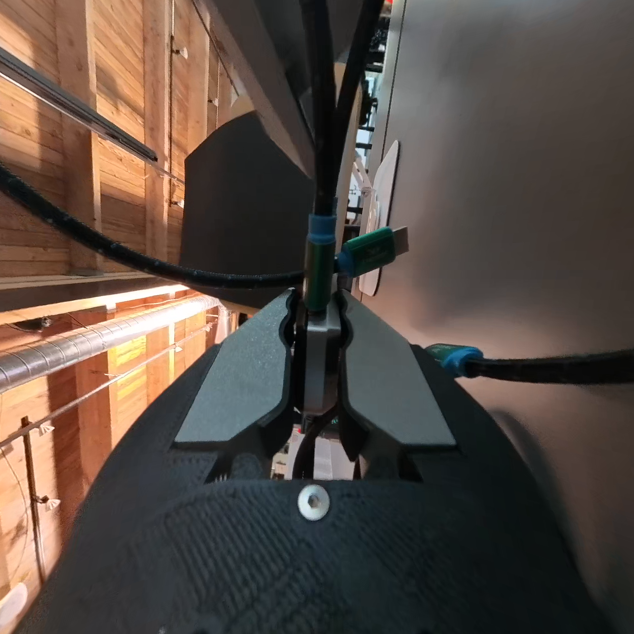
Query: Camera distance of the green plug located at [317, 270], in inches? Use a full sentence.
Result: Measured from the camera, the green plug located at [317, 270] is 3.9 inches away.
Query: is the grey tabletop located at [513, 205] nearer to camera compared to the switch located at [321, 356]
Result: No
Query: I'd like to know which is nearer the camera: pixel [317, 281] or pixel [482, 410]. Use a full sentence.
Result: In the comparison between pixel [317, 281] and pixel [482, 410], the closer to the camera is pixel [482, 410].
Query: Which of pixel [554, 257] and pixel [200, 209] is the camera farther from? Use a full sentence.
Result: Comparing pixel [200, 209] and pixel [554, 257], the more distant object is pixel [200, 209].
Query: Find the depth of pixel [84, 466]. Report lengths in inches. Use a full sentence.
Result: Looking through the camera, pixel [84, 466] is about 127.8 inches away.
Query: Let me know the depth of pixel [78, 189]. Report lengths in inches. Use a full sentence.
Result: Along the camera's viewing axis, pixel [78, 189] is 105.1 inches out.
Query: Is pixel [95, 416] out past 58 inches from the camera?
Result: Yes
Query: What's the length of the vector from pixel [317, 281] to the switch located at [321, 356], in inches? Use a full sentence.
Result: The segment joining pixel [317, 281] and the switch located at [321, 356] has a length of 1.1 inches.
